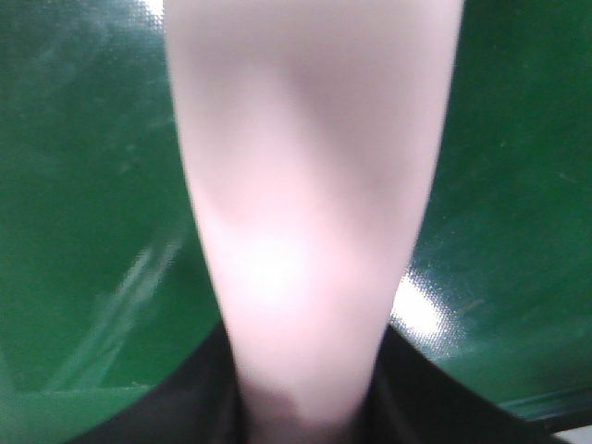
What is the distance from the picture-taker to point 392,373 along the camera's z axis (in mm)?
77

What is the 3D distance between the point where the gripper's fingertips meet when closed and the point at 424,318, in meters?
0.068

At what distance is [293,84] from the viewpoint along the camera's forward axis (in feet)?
0.215

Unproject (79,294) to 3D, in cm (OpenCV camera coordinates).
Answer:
(-7.9, 3.2, 16.5)

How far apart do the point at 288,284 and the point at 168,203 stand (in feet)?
0.275

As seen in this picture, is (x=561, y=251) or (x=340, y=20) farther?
(x=561, y=251)

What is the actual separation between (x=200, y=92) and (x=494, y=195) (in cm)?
11.0

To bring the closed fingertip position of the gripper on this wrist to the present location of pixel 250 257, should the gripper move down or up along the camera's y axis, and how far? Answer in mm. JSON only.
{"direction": "up", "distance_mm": 21}

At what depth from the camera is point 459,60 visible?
130 millimetres

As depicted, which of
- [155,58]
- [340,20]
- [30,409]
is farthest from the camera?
[30,409]

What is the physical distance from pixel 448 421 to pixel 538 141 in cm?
10.7

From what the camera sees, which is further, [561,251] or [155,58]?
[561,251]

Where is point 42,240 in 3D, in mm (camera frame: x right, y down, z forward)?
(-86, 11, 155)

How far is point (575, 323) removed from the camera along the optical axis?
0.172 meters

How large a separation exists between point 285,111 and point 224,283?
0.033 m

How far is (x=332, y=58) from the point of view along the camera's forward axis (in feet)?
0.212

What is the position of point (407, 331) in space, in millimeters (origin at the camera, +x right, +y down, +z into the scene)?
(41, 47, 171)

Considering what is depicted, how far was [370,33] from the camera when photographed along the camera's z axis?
0.065m

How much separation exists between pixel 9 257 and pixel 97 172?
0.157 ft

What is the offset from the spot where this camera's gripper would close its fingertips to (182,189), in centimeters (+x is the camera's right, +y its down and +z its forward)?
(-3.7, -3.6, 2.7)

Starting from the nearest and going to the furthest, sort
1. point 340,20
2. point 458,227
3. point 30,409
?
point 340,20
point 458,227
point 30,409

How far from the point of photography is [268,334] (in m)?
0.081

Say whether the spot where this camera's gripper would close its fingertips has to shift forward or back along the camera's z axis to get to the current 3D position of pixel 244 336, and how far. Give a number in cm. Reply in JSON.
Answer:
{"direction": "back", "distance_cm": 3.3}

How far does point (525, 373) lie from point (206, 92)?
17.4 cm

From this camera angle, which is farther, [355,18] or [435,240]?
[435,240]

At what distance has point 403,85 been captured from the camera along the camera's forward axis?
6.9cm

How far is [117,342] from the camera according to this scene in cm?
17.5
